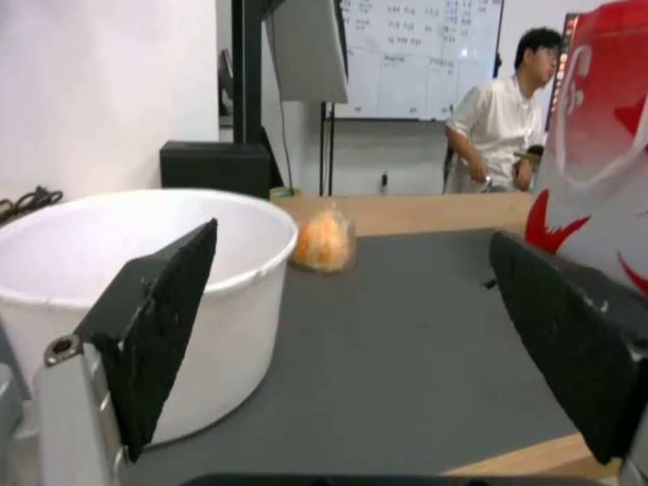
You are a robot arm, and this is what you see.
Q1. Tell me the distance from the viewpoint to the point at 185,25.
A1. around 28.5 inches

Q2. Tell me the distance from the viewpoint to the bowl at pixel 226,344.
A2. around 10.1 inches

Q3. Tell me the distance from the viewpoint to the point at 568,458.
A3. around 10.0 inches

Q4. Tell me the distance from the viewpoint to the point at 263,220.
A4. around 14.8 inches

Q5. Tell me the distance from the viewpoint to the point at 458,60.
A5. around 122.4 inches

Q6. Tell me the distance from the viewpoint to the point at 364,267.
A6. around 20.6 inches

